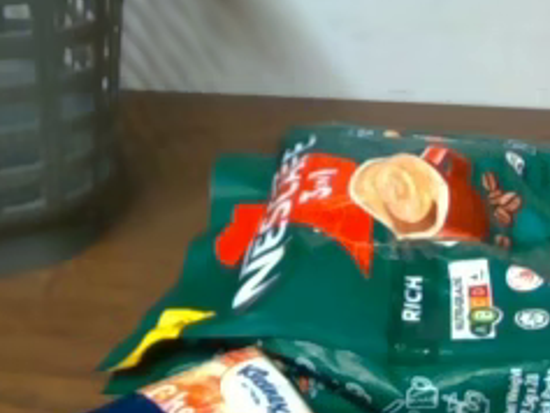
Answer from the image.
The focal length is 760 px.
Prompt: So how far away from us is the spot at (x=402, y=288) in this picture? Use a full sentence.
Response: Relative to the camera, the spot at (x=402, y=288) sits at a depth of 0.298 m.

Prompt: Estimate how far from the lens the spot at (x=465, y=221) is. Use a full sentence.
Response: The distance between the camera and the spot at (x=465, y=221) comes out to 0.338 m.

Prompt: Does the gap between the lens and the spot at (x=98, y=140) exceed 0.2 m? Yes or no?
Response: yes

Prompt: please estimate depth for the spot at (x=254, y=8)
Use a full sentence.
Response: The spot at (x=254, y=8) is at a depth of 0.592 m.

